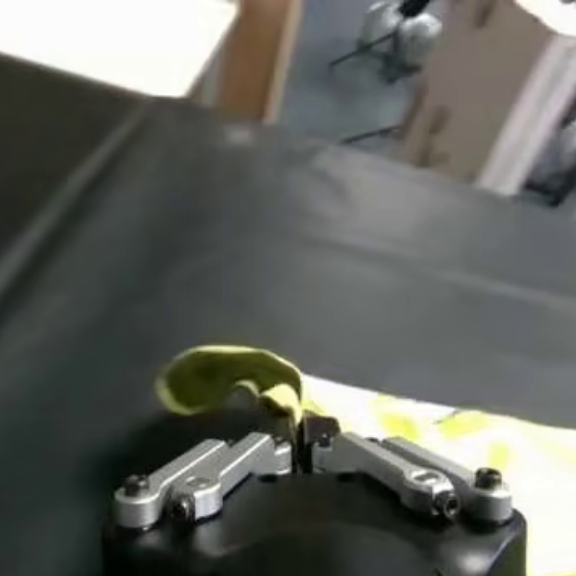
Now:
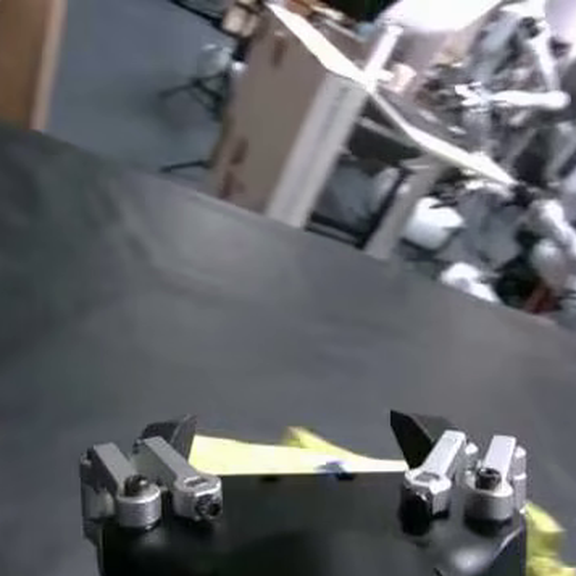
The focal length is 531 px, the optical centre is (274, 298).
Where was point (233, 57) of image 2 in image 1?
[402, 12]
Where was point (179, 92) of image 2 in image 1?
[349, 59]
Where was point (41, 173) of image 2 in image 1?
[348, 183]
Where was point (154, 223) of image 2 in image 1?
[448, 221]
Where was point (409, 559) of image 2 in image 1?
on the gripper
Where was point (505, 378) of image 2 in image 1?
out of view
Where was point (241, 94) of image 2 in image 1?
[435, 60]
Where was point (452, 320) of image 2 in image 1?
out of view
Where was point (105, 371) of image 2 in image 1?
[463, 363]
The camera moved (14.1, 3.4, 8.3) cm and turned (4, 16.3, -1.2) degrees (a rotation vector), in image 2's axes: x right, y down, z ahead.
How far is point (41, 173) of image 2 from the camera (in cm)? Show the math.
Match in image 1: (348, 183)
Lens distortion: small
Without the rotation = (348, 183) rotated by (-4, -16.3, 1.2) degrees = (198, 221)
Shift in x = 198 - 41 = 157 px
Pixels from centre = 198 - 274 = -76 px
Depth = (focal length × move right - pixels from centre × move ahead) / shift = (531 × 14.1 - (-76) × 8.3) / 157 = (7487.1 - (-630.8)) / 157 = 8117.9 / 157 = 51.7 cm
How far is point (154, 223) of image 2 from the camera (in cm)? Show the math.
Match in image 1: (448, 221)
Lens distortion: small
Without the rotation = (448, 221) rotated by (-4, -16.3, 1.2) degrees = (291, 264)
Shift in x = 291 - 154 = 137 px
Pixels from centre = 291 - 274 = 17 px
Depth = (focal length × move right - pixels from centre × move ahead) / shift = (531 × 14.1 - 17 × 8.3) / 137 = (7487.1 - 141.1) / 137 = 7346 / 137 = 53.6 cm
